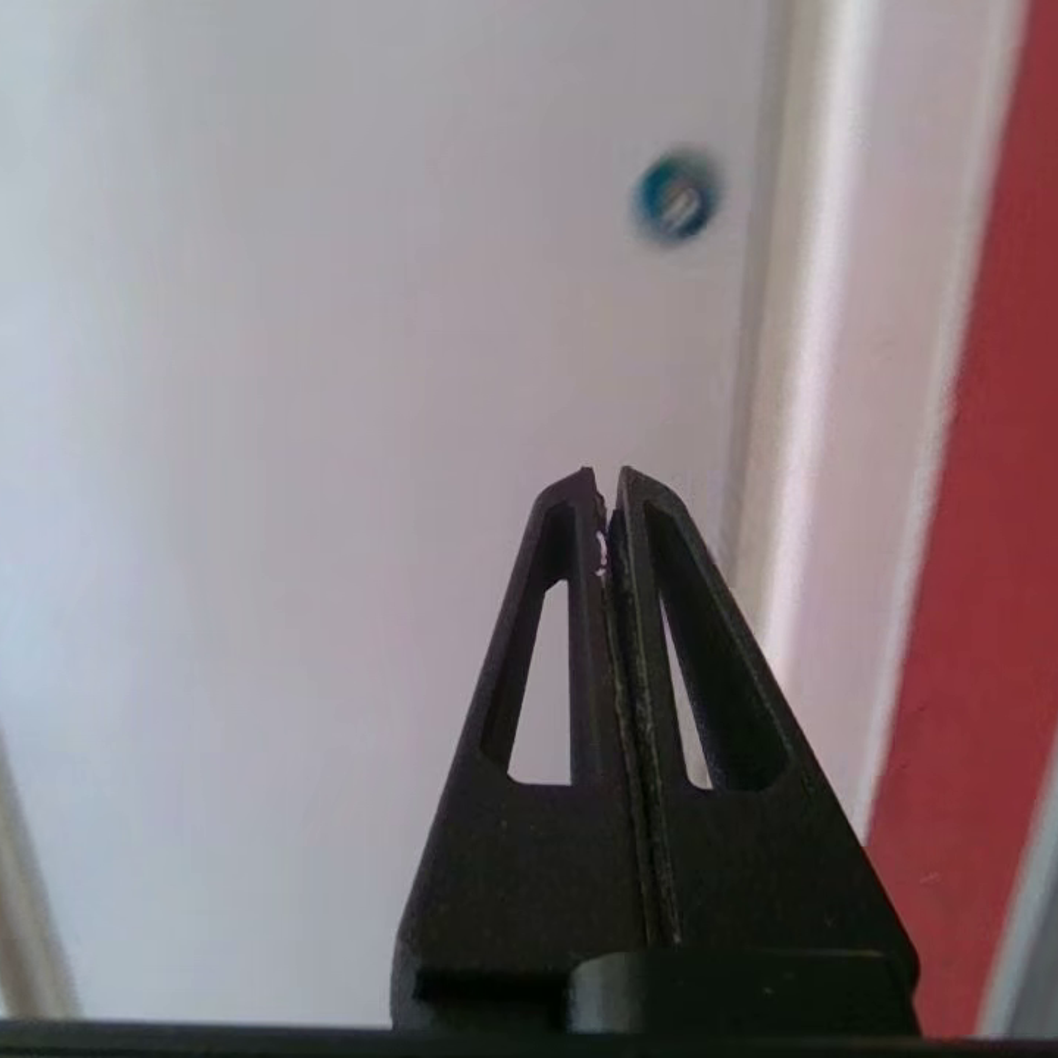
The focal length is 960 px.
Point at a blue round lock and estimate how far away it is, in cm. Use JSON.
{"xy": [673, 194], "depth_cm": 57.7}
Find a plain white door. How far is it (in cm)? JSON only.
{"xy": [285, 366], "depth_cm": 57.1}
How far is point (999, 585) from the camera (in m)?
0.583
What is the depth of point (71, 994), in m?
0.723
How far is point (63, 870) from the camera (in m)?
0.678
